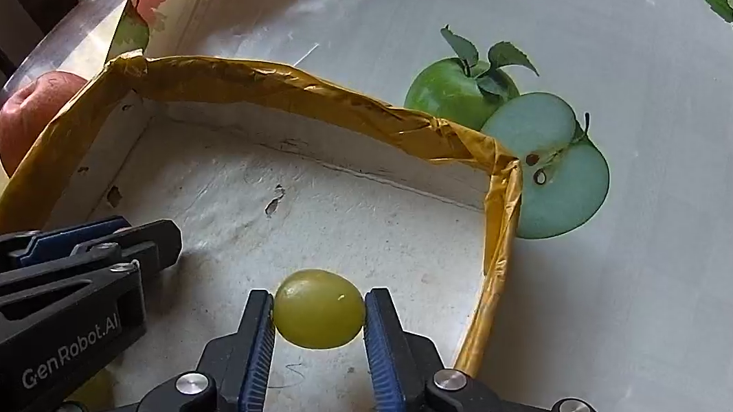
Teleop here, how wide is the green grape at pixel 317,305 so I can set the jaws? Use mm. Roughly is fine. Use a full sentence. The true width of the green grape at pixel 317,305 is 24 millimetres.
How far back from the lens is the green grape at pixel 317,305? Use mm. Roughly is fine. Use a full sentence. The green grape at pixel 317,305 lies at roughly 108 millimetres from the camera.
